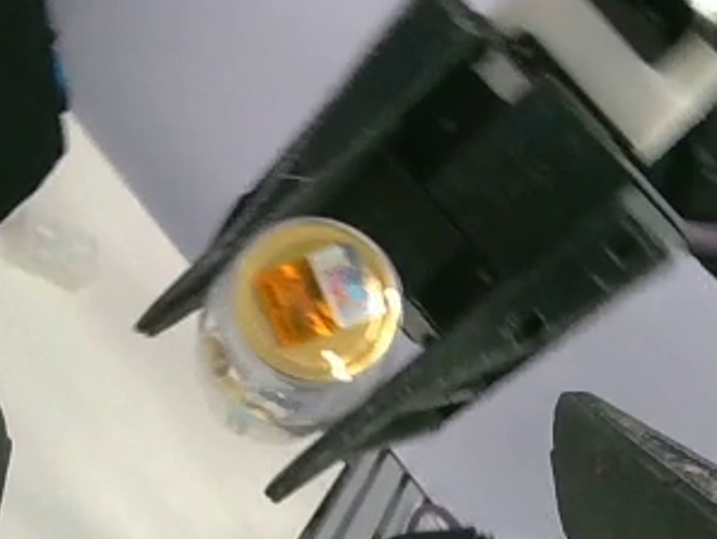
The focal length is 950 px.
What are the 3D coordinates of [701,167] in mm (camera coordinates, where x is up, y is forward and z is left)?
(34, 322, -113)

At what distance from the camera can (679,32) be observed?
0.780ft

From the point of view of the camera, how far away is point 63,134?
636mm

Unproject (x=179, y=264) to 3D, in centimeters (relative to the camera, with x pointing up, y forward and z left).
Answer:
(0.4, 75.0, 14.4)

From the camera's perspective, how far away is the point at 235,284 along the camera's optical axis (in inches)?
8.27

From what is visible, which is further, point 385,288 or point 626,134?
point 626,134

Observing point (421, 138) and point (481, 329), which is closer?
point (481, 329)

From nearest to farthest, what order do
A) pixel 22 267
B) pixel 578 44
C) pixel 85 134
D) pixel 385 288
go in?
pixel 385 288
pixel 578 44
pixel 22 267
pixel 85 134

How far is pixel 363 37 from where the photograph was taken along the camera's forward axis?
753 millimetres

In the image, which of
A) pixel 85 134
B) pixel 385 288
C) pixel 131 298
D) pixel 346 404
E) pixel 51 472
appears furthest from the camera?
pixel 85 134

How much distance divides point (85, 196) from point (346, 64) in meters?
0.233

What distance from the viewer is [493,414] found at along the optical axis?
805 millimetres

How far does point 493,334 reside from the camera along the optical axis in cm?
25.2

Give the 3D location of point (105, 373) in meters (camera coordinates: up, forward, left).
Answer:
(-0.067, 0.599, 0.165)

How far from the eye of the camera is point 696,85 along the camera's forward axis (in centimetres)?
25.1

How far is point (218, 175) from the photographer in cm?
81.6

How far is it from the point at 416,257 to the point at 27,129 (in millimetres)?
397

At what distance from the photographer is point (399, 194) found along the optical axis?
11.30 inches

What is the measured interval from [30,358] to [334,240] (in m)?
0.391

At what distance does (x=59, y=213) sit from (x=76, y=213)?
0.74 inches

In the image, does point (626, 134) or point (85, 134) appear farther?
point (85, 134)

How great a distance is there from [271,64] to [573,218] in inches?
21.73

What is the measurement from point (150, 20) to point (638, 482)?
2.453 ft
